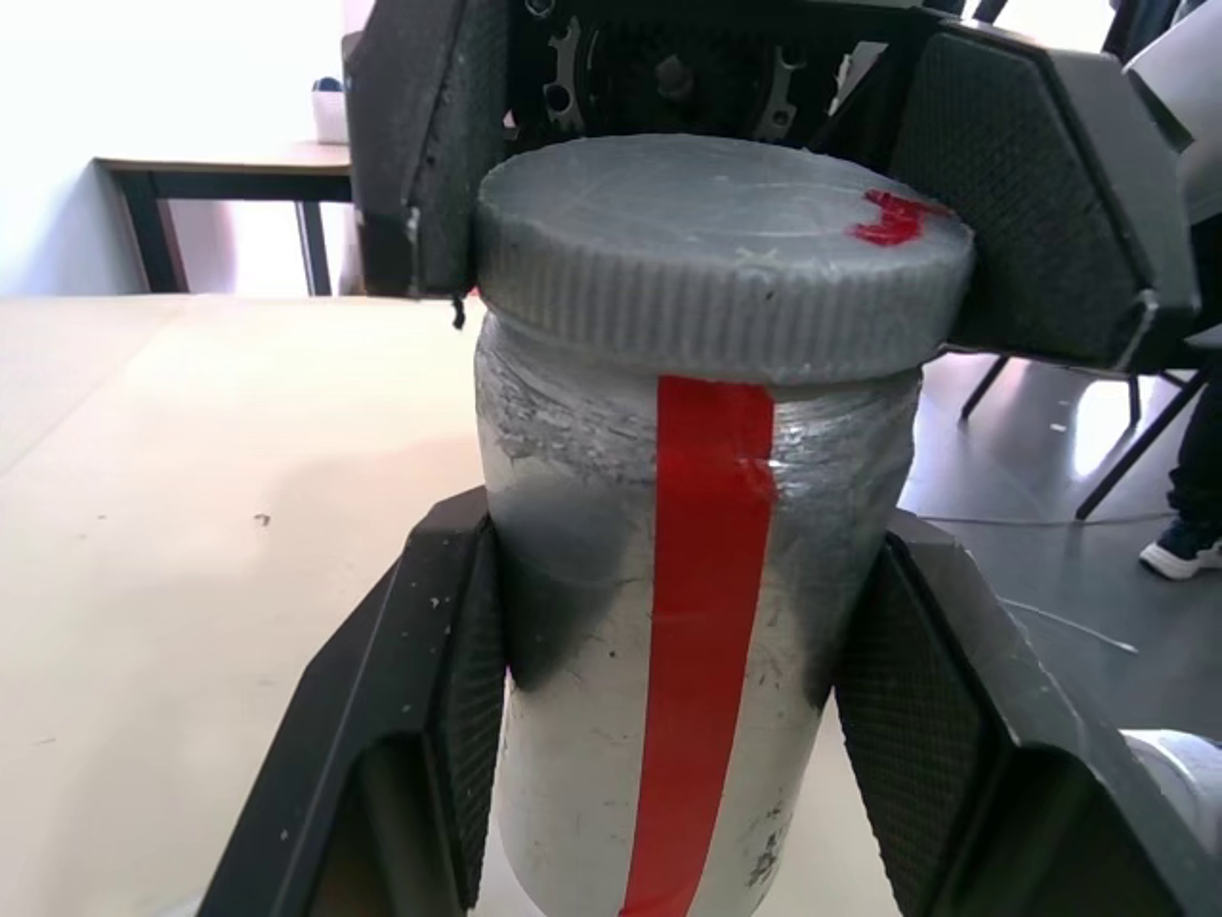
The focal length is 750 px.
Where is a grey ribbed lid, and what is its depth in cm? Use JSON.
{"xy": [684, 256], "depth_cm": 5.7}
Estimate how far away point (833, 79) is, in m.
0.09
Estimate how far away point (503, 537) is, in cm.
7.8
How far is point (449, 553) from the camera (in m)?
0.07
